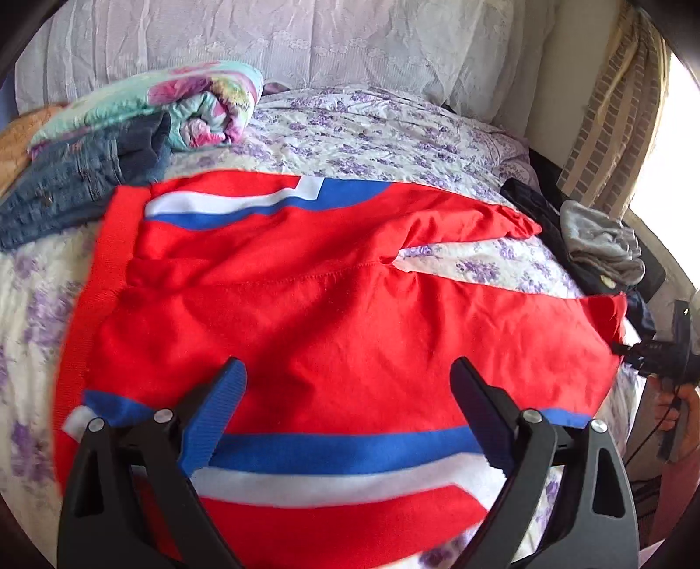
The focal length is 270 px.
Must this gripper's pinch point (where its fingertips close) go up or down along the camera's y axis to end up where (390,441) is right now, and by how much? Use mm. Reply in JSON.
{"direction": "down", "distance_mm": 42}

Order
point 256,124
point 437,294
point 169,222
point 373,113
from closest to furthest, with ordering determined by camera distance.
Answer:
point 169,222 < point 437,294 < point 256,124 < point 373,113

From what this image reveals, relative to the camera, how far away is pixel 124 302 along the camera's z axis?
4.40 inches

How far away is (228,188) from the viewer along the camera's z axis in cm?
21.3

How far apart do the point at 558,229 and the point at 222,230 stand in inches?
24.88

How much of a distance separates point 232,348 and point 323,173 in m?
0.30

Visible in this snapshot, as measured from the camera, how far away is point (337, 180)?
1.030 ft

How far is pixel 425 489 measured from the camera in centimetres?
10.3

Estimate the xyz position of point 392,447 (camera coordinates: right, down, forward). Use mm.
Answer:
(22, 79, 116)

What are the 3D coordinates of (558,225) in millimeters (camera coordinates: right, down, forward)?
(490, -146, 472)

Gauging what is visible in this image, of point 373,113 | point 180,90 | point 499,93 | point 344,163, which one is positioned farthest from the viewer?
point 499,93

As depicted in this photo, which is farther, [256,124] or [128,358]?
[256,124]

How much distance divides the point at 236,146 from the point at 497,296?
0.38m

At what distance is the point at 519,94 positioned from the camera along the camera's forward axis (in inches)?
27.33

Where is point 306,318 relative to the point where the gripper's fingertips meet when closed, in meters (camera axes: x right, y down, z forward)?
(-0.022, -0.018, 0.014)

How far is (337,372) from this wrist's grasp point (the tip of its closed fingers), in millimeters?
9

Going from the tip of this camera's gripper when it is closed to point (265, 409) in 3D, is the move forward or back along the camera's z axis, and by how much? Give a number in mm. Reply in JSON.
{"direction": "back", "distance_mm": 20}

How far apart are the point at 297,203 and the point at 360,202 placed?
83 millimetres

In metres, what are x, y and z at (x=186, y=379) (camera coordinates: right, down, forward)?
(-0.070, 0.039, 0.097)

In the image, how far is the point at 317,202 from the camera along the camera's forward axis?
0.862ft

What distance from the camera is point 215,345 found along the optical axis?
4.56 inches

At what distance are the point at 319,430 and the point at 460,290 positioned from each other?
0.567 ft

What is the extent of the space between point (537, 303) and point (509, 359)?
113 mm

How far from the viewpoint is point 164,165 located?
228mm

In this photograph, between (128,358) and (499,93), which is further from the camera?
(499,93)

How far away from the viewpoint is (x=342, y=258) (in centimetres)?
18.3

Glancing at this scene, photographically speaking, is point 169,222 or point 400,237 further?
point 400,237
